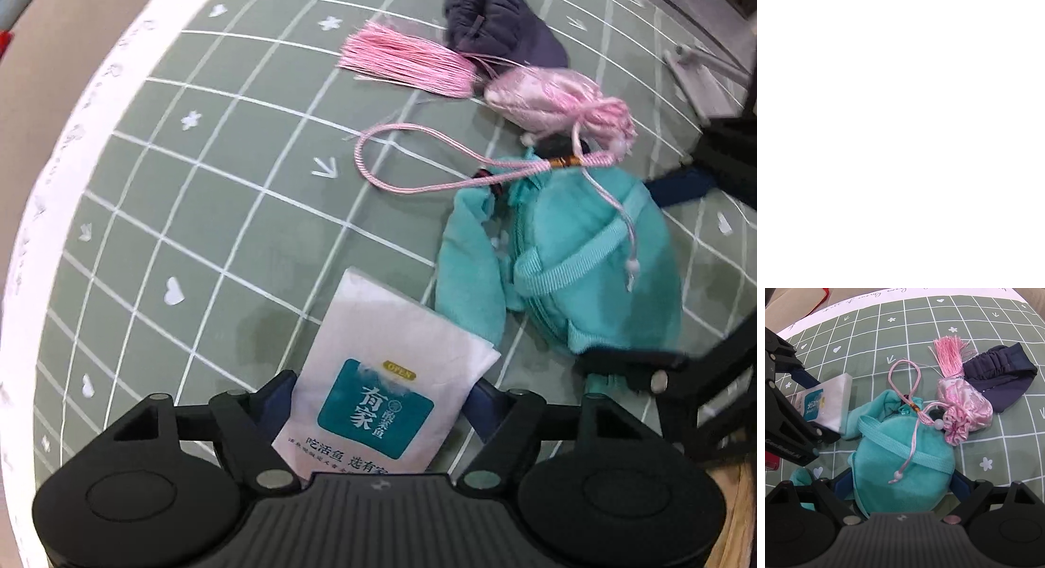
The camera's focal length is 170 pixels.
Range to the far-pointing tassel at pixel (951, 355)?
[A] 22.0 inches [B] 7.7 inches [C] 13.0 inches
[B] 7.7 inches
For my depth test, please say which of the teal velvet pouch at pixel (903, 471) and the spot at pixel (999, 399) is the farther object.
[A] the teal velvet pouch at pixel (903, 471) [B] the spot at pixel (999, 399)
[B] the spot at pixel (999, 399)
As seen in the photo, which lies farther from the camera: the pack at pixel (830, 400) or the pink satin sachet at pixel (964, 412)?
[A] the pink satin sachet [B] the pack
[B] the pack
